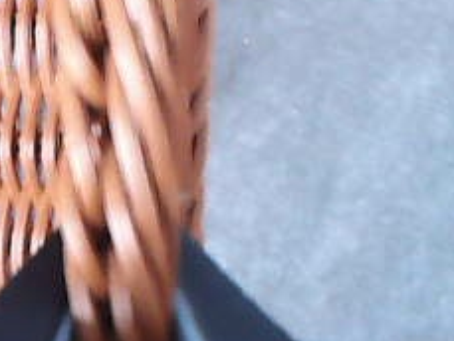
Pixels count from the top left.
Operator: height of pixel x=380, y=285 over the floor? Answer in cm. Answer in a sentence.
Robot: It's 0.0 centimeters up.
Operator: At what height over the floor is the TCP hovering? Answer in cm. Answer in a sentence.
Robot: The drop is 16.0 centimeters.
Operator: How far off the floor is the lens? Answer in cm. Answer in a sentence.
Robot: It's 28.5 centimeters up.
